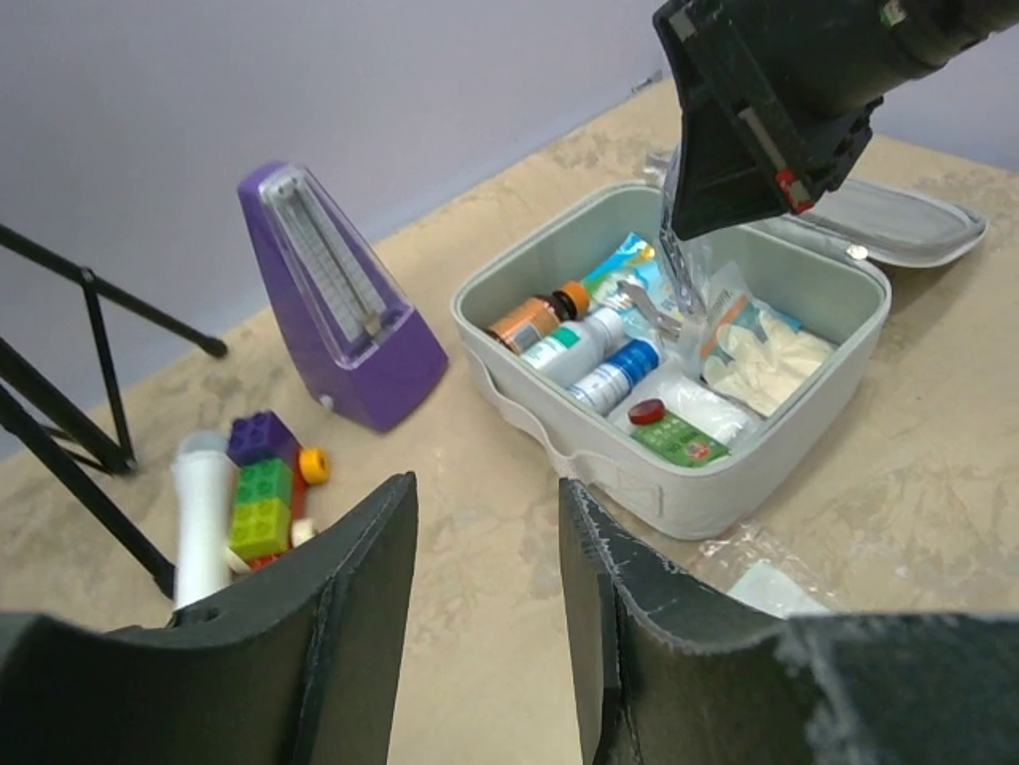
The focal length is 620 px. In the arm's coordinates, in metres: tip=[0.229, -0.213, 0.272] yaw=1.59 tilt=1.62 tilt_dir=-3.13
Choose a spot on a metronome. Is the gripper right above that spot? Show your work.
Metronome: pixel (343, 311)
Where the gripper would land: below the image
Gap right in the image ≈ -0.148 m
Gap up in the image ≈ 0.275 m
Image right, in the arm's axes = (cos(yaw), sin(yaw)) = (cos(1.59), sin(1.59)) = (-0.019, 1.000)
Image up, in the arm's axes = (-sin(yaw), cos(yaw)) = (-1.000, -0.019)
Move = gap right × image right + gap up × image up = -0.148 × (-0.019, 1.000) + 0.275 × (-1.000, -0.019) = (-0.272, -0.153) m
Target = tip + move = (0.229, -0.213) + (-0.272, -0.153) = (-0.043, -0.366) m
Distance to move = √((-0.272)² + (-0.153)²) = 0.312 m
Lined up (within 0.02 m)? 0.312 ≥ 0.02, so no
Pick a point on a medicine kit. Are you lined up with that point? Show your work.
Medicine kit: pixel (701, 494)
Where the gripper would land: below the image
Gap right in the image ≈ 0.079 m
Gap up in the image ≈ 0.119 m
Image right, in the arm's axes = (cos(yaw), sin(yaw)) = (cos(1.59), sin(1.59)) = (-0.019, 1.000)
Image up, in the arm's axes = (-sin(yaw), cos(yaw)) = (-1.000, -0.019)
Move = gap right × image right + gap up × image up = 0.079 × (-0.019, 1.000) + 0.119 × (-1.000, -0.019) = (-0.121, 0.077) m
Target = tip + move = (0.229, -0.213) + (-0.121, 0.077) = (0.108, -0.136) m
Distance to move = √((-0.121)² + 0.077²) = 0.143 m
Lined up (within 0.02 m)? 0.143 ≥ 0.02, so no
